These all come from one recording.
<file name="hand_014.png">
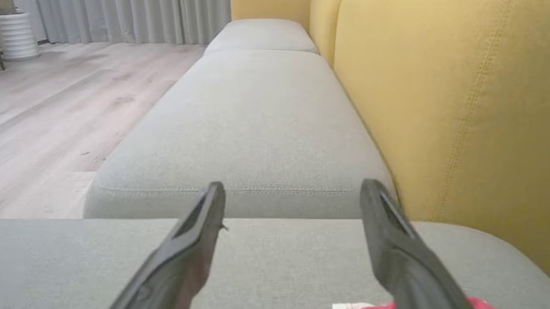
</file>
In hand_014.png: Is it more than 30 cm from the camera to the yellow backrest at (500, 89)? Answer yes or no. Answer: Yes.
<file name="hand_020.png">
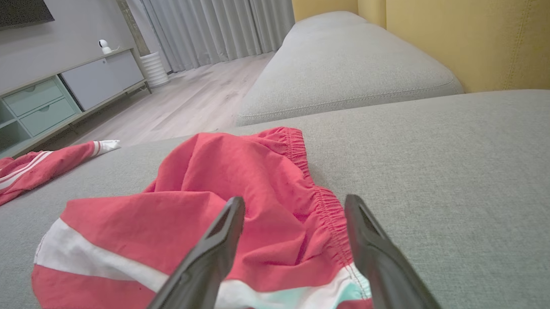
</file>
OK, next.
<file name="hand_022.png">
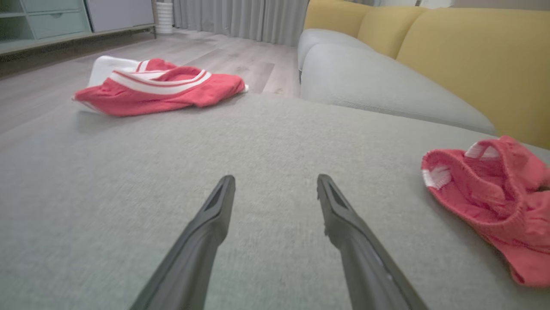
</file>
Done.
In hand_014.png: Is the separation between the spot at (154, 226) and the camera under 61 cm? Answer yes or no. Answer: Yes.
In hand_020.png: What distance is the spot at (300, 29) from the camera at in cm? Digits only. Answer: 183.2
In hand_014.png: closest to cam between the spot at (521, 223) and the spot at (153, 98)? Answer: spot at (521, 223)
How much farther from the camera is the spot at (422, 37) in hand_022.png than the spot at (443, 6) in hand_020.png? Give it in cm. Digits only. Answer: 51.8
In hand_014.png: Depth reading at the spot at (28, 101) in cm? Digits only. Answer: 196.2
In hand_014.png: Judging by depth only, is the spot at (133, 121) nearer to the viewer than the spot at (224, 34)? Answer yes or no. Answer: Yes.
